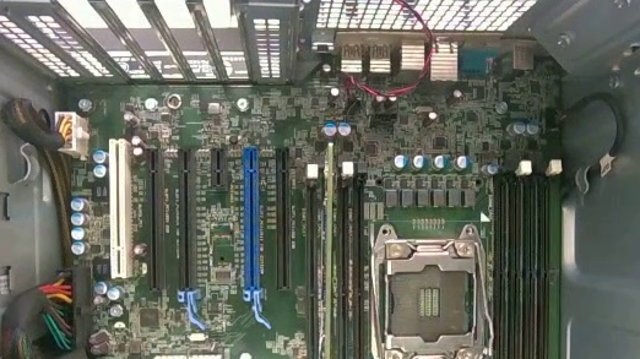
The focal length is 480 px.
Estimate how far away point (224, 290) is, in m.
0.314
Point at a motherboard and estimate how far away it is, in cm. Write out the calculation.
Location: (288, 241)
Opposite edges: (92, 272), (558, 264)
Size in pixels = sqrt((558 - 92)^2 + (272 - 264)^2) = 466 px
Real size: about 30.6 cm
Depth = focal length * real size / size in pixels = 480 * 30.6 / 466 = 31.5 cm
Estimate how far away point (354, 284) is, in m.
0.316
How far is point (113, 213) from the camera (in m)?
0.295
